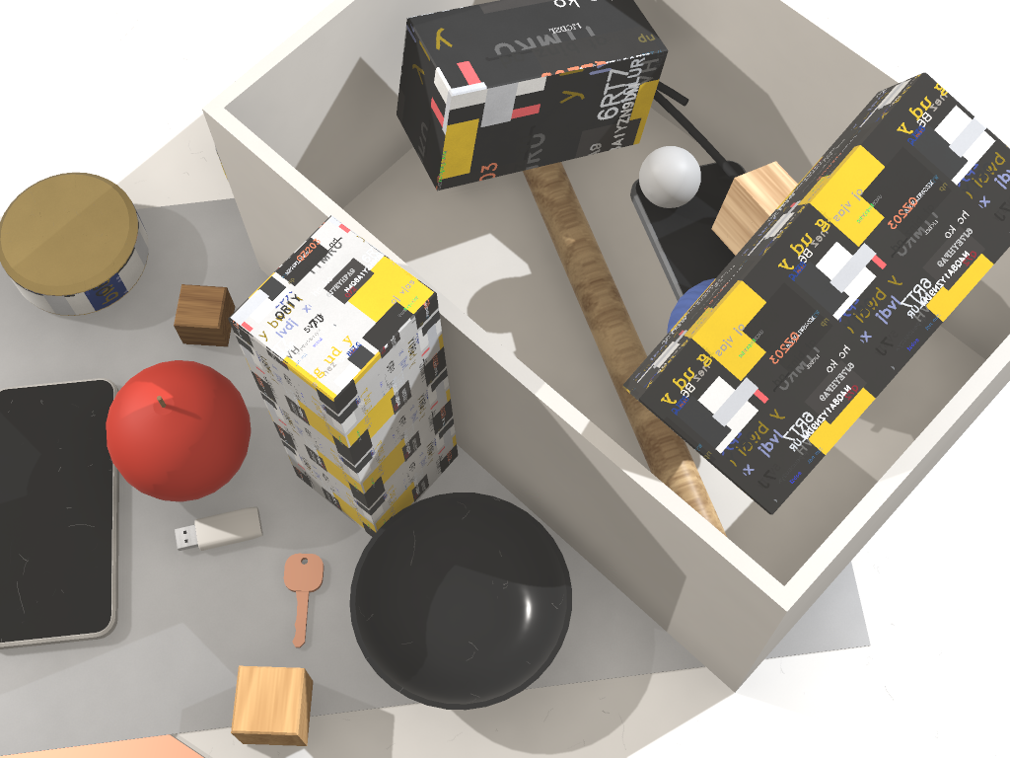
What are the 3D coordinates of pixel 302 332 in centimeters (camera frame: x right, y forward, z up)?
(-9.0, 62.6, 2.1)

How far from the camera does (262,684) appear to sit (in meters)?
0.73

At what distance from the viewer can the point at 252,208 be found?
2.575ft

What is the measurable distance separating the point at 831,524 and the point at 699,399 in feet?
0.71

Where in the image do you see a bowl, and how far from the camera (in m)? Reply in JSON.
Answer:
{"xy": [461, 601], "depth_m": 0.780}

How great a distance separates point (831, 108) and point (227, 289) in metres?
0.36

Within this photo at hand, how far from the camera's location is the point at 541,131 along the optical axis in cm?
78.9

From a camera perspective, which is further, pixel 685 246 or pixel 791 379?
pixel 685 246

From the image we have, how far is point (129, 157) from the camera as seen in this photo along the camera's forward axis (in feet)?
2.98

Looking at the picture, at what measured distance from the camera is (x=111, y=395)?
0.83 metres

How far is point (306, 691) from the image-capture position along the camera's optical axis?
2.443 ft

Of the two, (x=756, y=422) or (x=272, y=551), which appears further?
(x=272, y=551)

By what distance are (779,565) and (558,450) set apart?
0.18m

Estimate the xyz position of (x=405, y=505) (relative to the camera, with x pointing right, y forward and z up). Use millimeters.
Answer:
(-56, 795, -71)

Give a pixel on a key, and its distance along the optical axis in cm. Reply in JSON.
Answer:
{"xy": [303, 585], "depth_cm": 78.6}

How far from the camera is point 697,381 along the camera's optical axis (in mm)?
617

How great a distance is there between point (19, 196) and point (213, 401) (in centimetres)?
20.5

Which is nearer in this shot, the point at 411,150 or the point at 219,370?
the point at 219,370

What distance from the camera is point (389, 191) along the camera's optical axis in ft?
2.92
